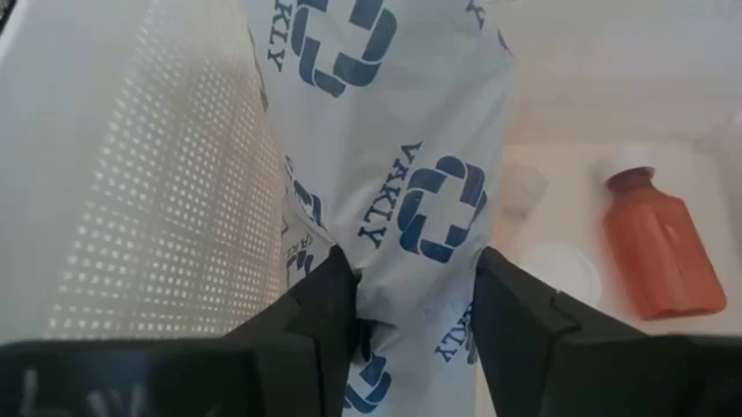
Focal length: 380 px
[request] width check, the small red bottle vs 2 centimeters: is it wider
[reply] yes
